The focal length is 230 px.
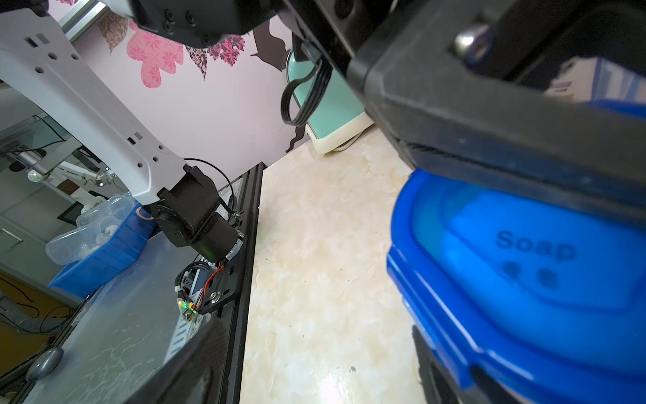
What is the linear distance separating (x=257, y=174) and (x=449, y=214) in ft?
2.035

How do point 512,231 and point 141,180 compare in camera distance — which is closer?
point 512,231

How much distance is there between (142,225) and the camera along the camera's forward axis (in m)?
0.713

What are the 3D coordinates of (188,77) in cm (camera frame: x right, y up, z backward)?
(-32.6, 28.0, -55.5)

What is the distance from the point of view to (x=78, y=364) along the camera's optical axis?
0.432 m

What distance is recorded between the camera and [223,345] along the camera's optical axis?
0.291ft

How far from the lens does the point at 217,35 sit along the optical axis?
0.136 meters

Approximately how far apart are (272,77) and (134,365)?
587 mm

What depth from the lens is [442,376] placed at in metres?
0.074

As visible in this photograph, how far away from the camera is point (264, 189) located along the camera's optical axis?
54.6 cm

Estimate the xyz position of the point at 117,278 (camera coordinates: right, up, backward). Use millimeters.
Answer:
(-567, -195, -642)

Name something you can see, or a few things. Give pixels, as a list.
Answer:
- blue lid (529, 270)

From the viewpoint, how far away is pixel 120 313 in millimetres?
488

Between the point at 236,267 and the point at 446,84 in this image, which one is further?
the point at 236,267

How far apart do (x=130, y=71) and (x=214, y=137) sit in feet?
0.716

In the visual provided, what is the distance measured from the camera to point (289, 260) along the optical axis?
1.086 feet

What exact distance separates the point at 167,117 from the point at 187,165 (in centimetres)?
36.3

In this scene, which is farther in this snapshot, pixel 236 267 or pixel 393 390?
pixel 236 267
